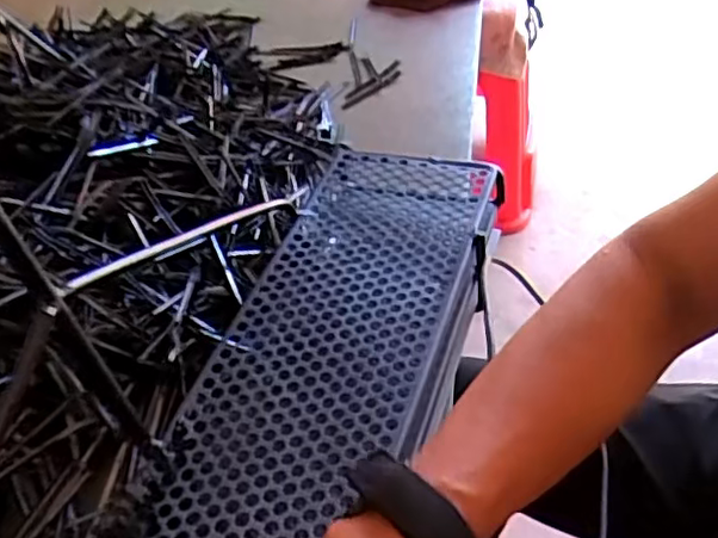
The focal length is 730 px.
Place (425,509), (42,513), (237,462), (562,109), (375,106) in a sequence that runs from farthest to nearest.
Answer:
1. (562,109)
2. (375,106)
3. (42,513)
4. (237,462)
5. (425,509)

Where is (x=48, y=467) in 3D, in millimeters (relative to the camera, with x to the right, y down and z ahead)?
(-211, 134, 526)

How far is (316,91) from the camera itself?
2.666ft

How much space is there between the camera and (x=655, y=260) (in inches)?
13.13

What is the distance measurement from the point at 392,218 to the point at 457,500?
0.291m

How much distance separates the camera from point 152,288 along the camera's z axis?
0.576 m

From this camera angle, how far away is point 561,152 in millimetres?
1447

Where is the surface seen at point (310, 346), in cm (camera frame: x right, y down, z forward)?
(-3.1, 5.0, 48.8)

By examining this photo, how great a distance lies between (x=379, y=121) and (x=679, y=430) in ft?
1.435

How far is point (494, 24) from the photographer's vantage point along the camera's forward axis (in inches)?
45.77

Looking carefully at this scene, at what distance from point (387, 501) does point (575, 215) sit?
1.197 m

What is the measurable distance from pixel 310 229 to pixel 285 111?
0.262m

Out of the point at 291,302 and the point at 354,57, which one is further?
the point at 354,57

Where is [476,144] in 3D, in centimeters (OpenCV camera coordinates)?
(22.7, -24.1, 138.8)

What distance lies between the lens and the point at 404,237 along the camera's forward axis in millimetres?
551

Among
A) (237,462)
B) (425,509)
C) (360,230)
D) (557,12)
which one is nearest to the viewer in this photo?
(425,509)

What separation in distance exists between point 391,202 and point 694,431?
0.935 ft

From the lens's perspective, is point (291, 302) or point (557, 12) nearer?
point (291, 302)

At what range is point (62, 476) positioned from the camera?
0.512m

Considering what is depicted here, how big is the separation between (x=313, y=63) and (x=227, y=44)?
10.8 cm

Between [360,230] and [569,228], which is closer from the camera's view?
[360,230]

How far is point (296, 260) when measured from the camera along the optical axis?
540 millimetres

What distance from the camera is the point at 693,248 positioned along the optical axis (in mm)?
323
